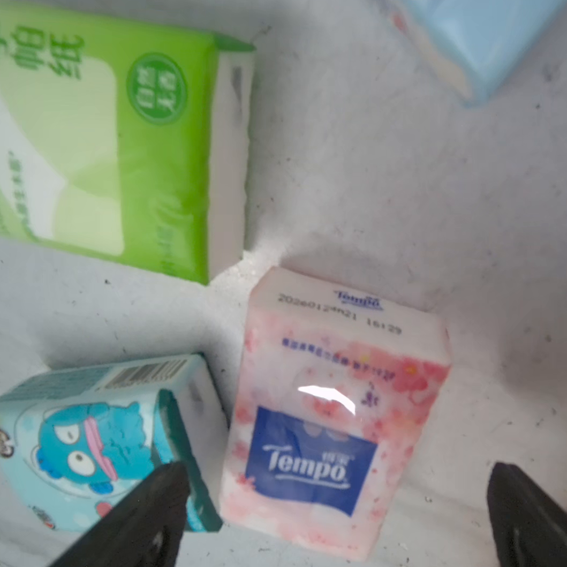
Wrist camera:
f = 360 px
Sorting the green-white packet seen at column 78, row 119 and the pink packet seen at column 346, row 362 by pixel row counted from the top, largest first, which ends up first in the list: the pink packet seen at column 346, row 362 or the green-white packet seen at column 78, row 119?
(a) the green-white packet
(b) the pink packet
Answer: b
Counting pixel rows from the top of the image, which of the green-white packet seen at column 78, row 119 or the pink packet seen at column 346, row 362 has the higher row index?
(a) the pink packet
(b) the green-white packet
Answer: a
Reading across the image the way English is read, which one comes earlier, the green-white packet seen at column 78, row 119 or the pink packet seen at column 346, row 362?
(a) the green-white packet
(b) the pink packet
Answer: a
If the two vertical halves of the frame changed places, would the green-white packet seen at column 78, row 119 be found to the right of the centre line?
(a) yes
(b) no
Answer: a
